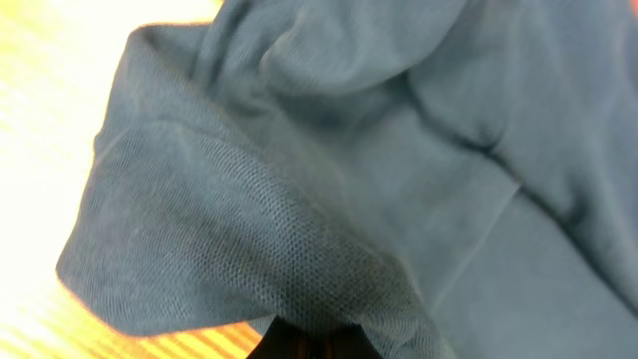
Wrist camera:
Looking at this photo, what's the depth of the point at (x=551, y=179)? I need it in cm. Approximately 20 cm.
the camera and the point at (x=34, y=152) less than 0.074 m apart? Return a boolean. False
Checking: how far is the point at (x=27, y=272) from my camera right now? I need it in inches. Roughly 6 in.
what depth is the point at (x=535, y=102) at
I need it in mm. Looks like 182 mm.
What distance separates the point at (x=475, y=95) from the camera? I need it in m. Around 0.18 m.
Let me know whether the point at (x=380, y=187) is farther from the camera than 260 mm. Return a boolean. False
